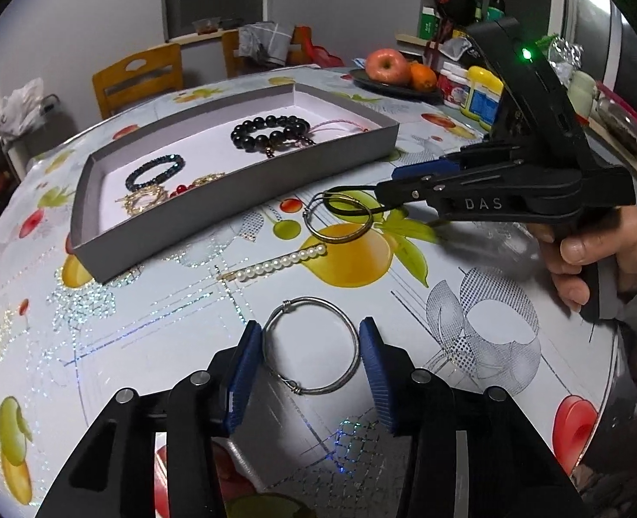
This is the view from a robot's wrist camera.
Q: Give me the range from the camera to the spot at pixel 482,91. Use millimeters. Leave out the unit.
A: 352
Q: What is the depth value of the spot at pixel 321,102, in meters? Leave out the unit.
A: 0.303
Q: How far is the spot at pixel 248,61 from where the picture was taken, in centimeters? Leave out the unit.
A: 92.4
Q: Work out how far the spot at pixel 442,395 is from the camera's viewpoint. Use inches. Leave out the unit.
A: 2.5
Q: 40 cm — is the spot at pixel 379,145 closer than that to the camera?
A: yep
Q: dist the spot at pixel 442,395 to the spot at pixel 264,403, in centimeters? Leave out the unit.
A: 7.8
